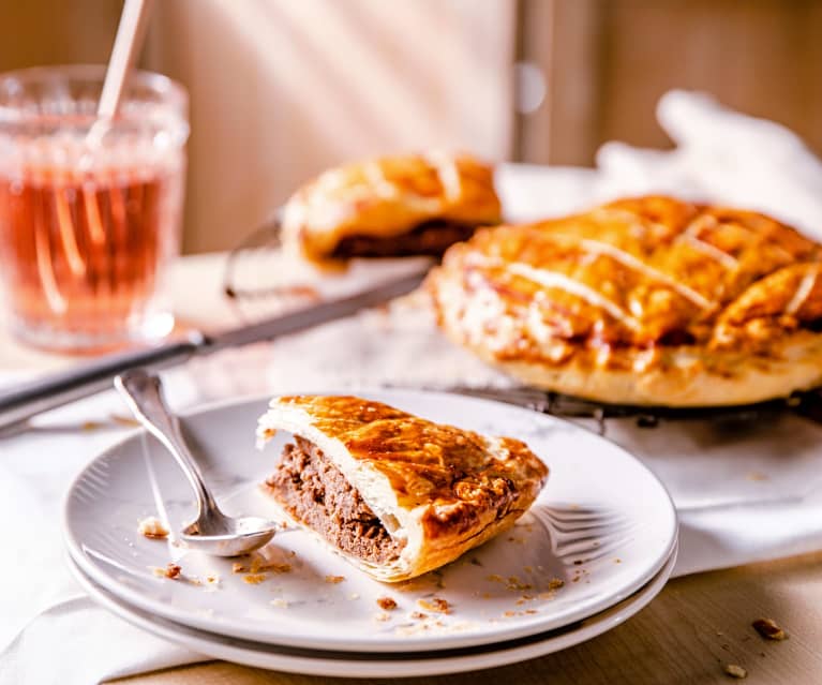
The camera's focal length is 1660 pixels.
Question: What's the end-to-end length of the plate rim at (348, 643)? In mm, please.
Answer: ~185 mm.

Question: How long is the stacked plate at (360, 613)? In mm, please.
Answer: ~197 mm.

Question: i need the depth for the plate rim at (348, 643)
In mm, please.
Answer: ~484 mm.

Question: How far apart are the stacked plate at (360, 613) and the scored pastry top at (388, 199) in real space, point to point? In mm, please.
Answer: ~419 mm.

